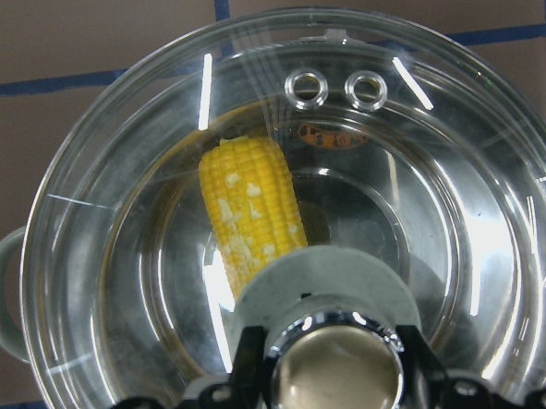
How much farther forward along the tool axis is the lid than the fingertips? A rough figure will do.
Something like 4 in.
From the gripper's perspective, how far above or below its aim is the lid? A rough figure will do.
Moving 3 in up aligns it.
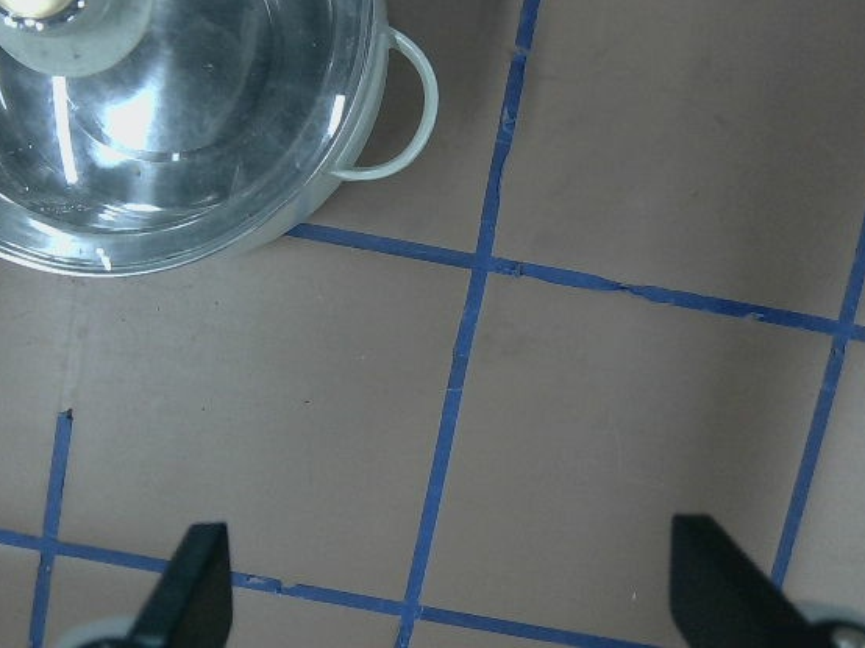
How much farther forward along the tool axis is the lid at x=136, y=164 than the fingertips? A rough figure will do.
Something like 10 in.
From the gripper's perspective, how far above or below its aim is the lid at x=136, y=164? A rough figure will do.
Moving 4 in up aligns it.
